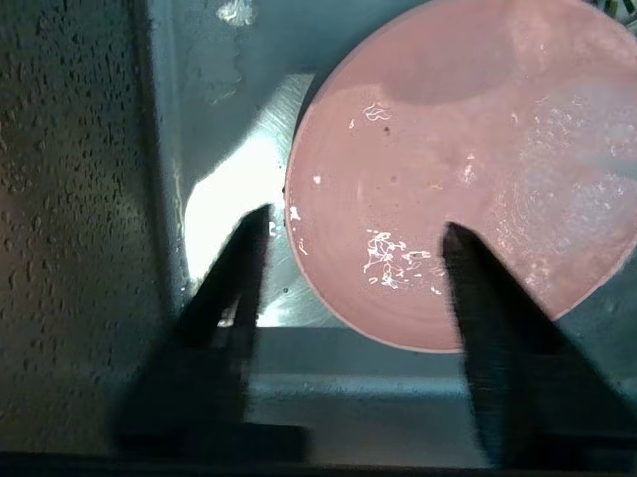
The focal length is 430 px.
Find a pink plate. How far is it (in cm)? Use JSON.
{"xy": [497, 90], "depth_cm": 21.6}
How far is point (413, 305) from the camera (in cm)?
26.1
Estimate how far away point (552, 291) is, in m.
0.255
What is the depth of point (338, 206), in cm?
23.6
